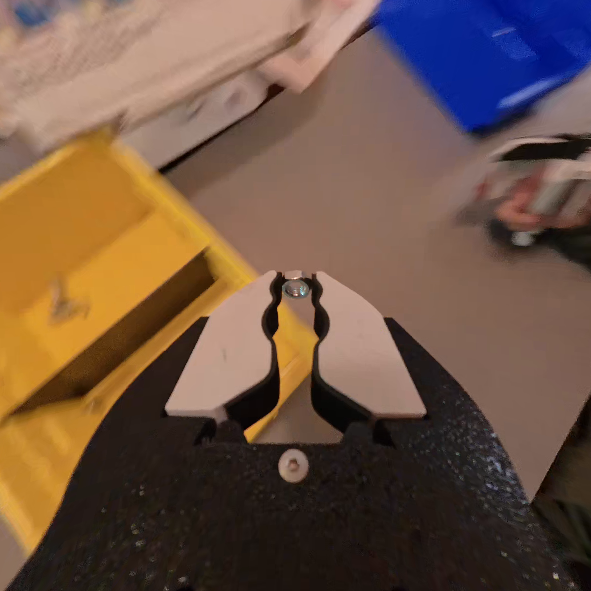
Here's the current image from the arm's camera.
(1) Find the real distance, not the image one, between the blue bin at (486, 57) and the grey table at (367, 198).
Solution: 22.0cm
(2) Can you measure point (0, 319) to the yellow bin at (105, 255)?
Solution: 11.2cm
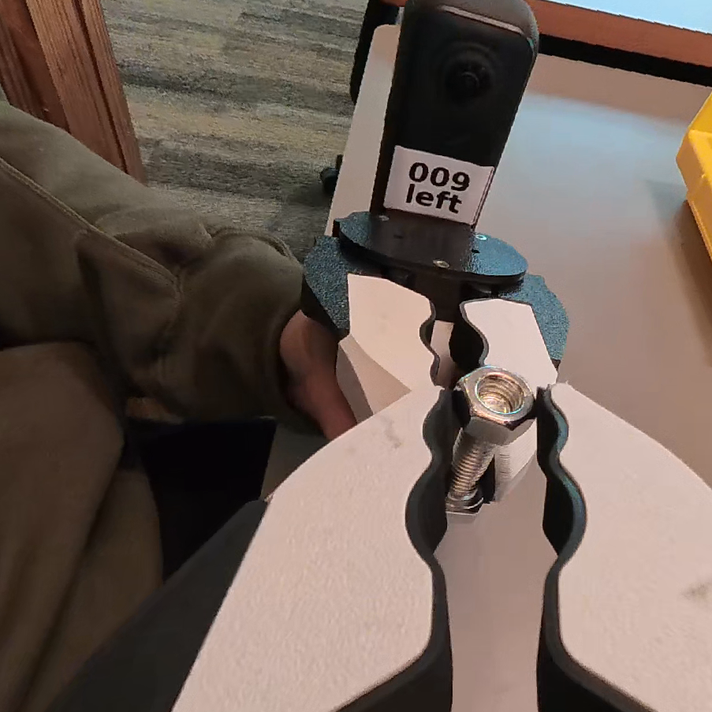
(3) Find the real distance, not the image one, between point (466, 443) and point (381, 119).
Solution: 46.5cm
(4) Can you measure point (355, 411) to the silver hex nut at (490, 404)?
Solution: 5.1cm
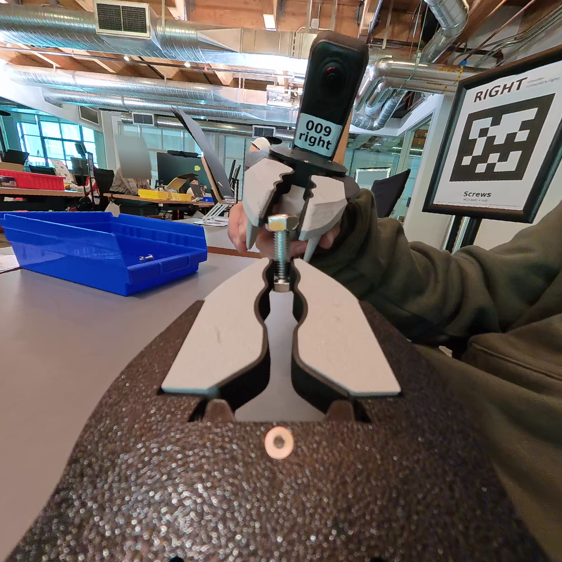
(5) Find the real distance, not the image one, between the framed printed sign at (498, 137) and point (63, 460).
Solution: 84.0cm
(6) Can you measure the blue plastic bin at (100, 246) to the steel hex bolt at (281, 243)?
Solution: 35.7cm
